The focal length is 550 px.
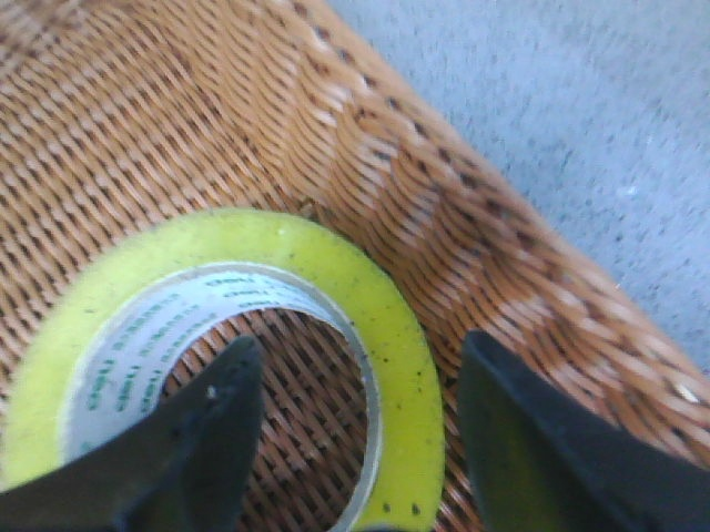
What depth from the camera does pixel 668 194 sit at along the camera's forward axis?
206mm

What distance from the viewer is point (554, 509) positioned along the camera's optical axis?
6.4 centimetres

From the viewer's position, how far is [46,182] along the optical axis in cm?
22.1

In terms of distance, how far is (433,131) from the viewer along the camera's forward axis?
0.149 metres

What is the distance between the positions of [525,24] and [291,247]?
158 mm

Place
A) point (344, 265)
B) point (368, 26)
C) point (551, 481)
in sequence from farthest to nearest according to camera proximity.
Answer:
point (368, 26), point (344, 265), point (551, 481)

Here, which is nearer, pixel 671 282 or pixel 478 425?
pixel 478 425

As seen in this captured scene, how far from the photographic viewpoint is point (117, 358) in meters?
0.149

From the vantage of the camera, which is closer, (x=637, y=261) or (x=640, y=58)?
(x=637, y=261)

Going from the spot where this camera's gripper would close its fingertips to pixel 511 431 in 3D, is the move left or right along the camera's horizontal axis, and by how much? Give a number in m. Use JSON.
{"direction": "right", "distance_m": 0.023}

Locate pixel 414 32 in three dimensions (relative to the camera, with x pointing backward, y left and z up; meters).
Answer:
(-0.238, -0.025, 0.092)

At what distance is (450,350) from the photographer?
10.8cm

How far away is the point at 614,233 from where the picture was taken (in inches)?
8.03

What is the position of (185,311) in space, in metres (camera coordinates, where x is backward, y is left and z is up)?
(-0.163, 0.051, -0.020)

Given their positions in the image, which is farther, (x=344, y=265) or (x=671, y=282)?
(x=671, y=282)

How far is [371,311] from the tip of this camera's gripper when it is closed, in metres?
0.027

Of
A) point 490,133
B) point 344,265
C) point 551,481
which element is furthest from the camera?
point 490,133

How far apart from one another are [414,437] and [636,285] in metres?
0.114

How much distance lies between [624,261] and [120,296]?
169mm

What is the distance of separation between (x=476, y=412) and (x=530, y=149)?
0.148 meters

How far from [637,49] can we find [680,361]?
0.496ft

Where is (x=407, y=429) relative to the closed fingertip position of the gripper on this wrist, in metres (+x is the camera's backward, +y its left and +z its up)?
(-0.014, -0.013, -0.011)

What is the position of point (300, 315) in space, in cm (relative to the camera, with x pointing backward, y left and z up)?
(-19.4, 2.0, -2.5)

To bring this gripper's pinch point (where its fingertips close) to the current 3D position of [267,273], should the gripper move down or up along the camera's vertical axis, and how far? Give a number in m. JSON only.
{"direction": "up", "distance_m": 0.025}

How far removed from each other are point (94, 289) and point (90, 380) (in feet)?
0.078

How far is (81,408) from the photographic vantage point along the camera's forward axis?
0.463 feet

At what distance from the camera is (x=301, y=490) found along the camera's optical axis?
17.8 centimetres
